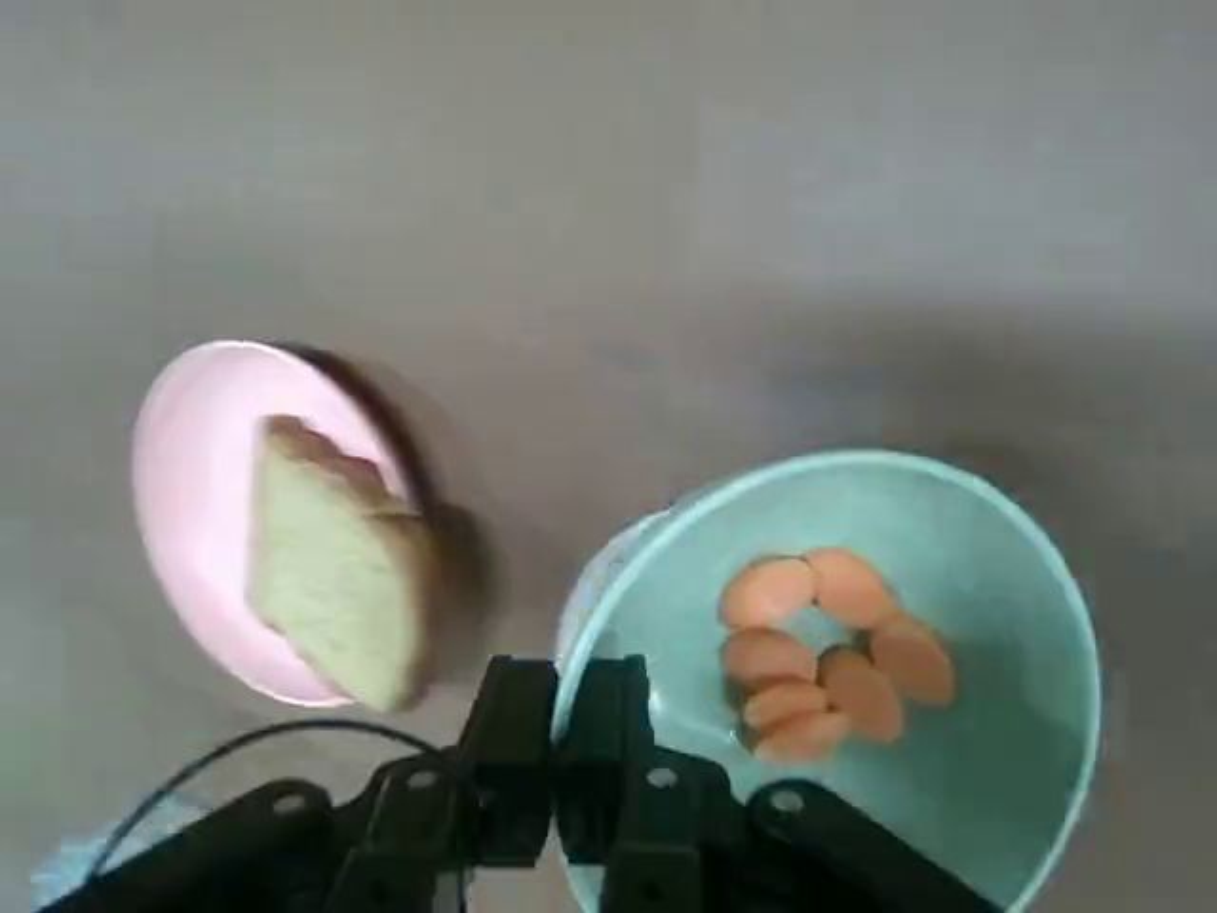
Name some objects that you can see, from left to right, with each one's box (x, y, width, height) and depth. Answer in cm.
1. pink plate: [133, 340, 280, 368], 41.4 cm
2. bread slice: [249, 417, 185, 294], 34.3 cm
3. orange oval piece: [719, 557, 97, 73], 18.5 cm
4. orange oval piece: [721, 628, 97, 59], 19.0 cm
5. orange oval piece: [742, 679, 87, 51], 18.6 cm
6. orange oval piece: [753, 711, 97, 52], 18.5 cm
7. orange oval piece: [804, 548, 97, 82], 18.4 cm
8. orange oval piece: [820, 647, 85, 97], 18.7 cm
9. orange oval piece: [869, 614, 87, 94], 18.1 cm

